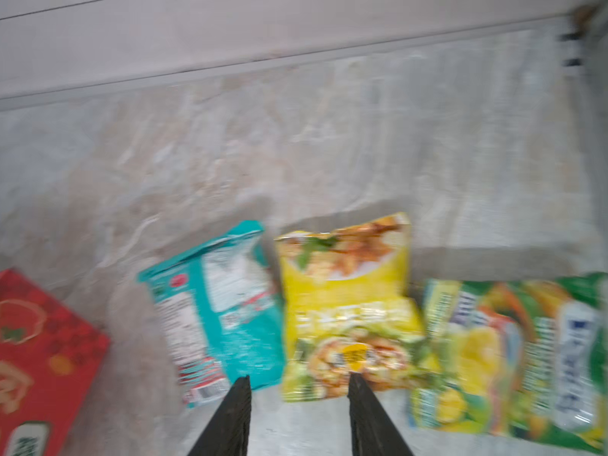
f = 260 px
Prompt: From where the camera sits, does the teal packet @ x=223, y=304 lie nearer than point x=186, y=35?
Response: yep

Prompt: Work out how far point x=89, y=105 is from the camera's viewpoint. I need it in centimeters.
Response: roughly 34.4 cm

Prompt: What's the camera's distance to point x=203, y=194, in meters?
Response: roughly 0.299 m

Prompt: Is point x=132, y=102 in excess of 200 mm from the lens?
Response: yep

